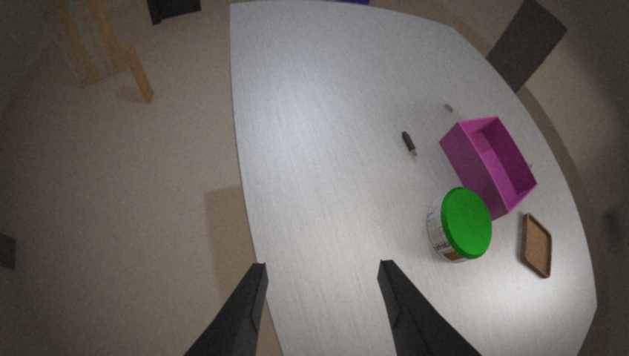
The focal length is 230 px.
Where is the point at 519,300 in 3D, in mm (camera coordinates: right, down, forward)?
(299, 179, 201)

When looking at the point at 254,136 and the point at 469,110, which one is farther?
the point at 469,110

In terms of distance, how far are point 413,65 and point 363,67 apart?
5.05 inches

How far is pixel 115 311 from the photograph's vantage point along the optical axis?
66.5cm

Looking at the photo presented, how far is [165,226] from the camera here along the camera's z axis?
0.919 m

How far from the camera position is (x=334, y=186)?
239 millimetres

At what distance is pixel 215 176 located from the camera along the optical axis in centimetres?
108.1

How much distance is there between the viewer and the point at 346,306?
18.5cm

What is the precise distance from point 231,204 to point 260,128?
2.823 feet

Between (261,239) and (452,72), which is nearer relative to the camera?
(261,239)

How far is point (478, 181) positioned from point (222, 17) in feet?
8.635

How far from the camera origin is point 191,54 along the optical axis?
1.507 m

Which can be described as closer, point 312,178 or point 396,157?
point 312,178

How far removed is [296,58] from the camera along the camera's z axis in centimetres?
33.2

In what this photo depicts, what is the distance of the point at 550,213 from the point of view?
28.7 cm

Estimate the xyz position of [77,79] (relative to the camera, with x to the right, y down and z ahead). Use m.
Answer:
(-2.152, -0.892, 1.113)

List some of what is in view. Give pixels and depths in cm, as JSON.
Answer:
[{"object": "plug", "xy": [409, 143], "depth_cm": 27.4}, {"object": "can", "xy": [459, 225], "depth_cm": 20.1}, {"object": "coin", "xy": [448, 107], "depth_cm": 34.1}, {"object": "tray", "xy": [495, 159], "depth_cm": 30.7}]

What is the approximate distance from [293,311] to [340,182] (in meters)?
0.138
